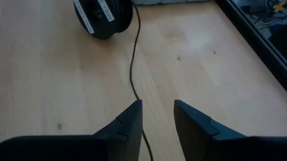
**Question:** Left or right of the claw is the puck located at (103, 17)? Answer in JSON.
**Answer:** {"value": "left"}

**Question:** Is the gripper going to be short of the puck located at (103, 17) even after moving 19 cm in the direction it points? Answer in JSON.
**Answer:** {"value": false}

